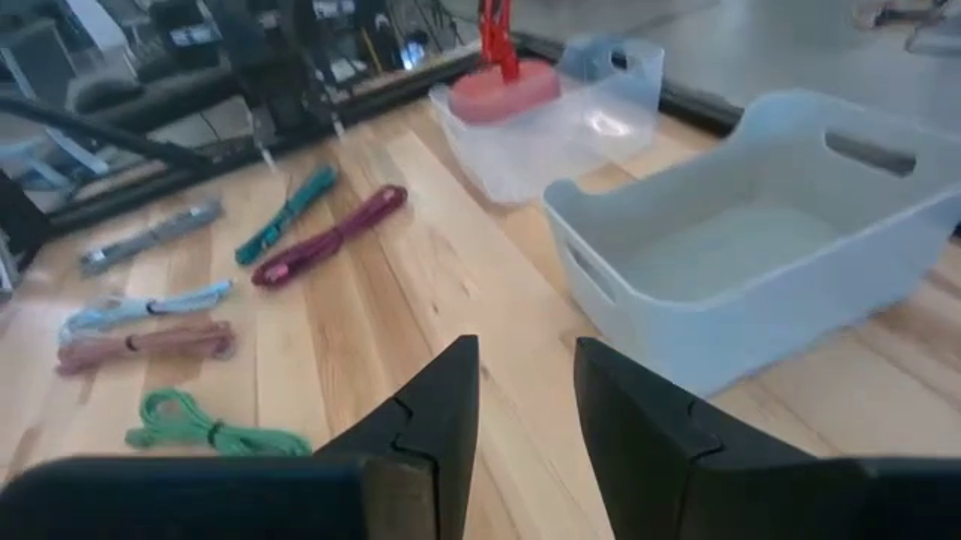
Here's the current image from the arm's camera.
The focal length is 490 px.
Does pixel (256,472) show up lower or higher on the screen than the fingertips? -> Lower.
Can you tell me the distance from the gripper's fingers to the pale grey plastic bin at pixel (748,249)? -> 28.7 cm.
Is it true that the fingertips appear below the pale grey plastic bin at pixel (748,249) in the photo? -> Yes.
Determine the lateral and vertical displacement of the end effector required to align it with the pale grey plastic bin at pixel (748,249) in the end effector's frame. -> Right 17.4 cm, down 4.7 cm.
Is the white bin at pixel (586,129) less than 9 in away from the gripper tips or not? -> No.
